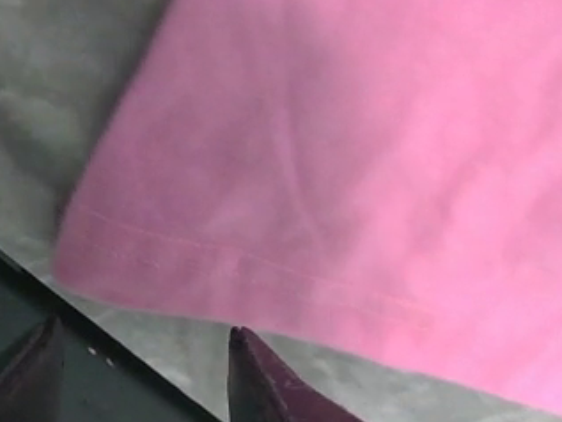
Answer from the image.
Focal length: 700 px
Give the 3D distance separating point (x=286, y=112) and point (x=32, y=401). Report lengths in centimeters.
around 6.8cm
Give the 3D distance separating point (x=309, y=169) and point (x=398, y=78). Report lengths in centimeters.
around 2.4cm
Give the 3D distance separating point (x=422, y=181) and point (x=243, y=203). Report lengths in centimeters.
around 3.6cm
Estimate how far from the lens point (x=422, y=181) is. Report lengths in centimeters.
around 14.4cm
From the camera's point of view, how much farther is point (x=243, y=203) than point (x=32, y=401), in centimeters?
around 3.1cm
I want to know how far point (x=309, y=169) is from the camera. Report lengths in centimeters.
around 13.8cm
